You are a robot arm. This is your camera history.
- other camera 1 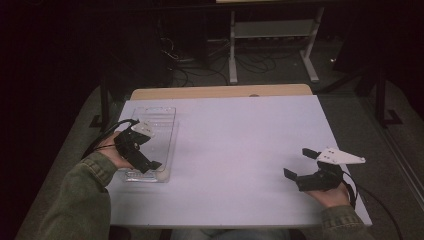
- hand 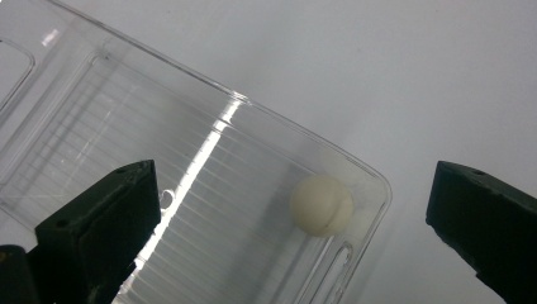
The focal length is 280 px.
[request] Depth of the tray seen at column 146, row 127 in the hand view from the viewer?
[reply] Roughly 23.1 centimeters from the viewpoint.
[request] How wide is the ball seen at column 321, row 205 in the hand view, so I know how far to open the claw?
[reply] About 3.8 centimeters, judging by the image.
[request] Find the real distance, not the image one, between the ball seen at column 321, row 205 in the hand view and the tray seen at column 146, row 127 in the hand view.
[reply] Somewhere around 15.9 centimeters.
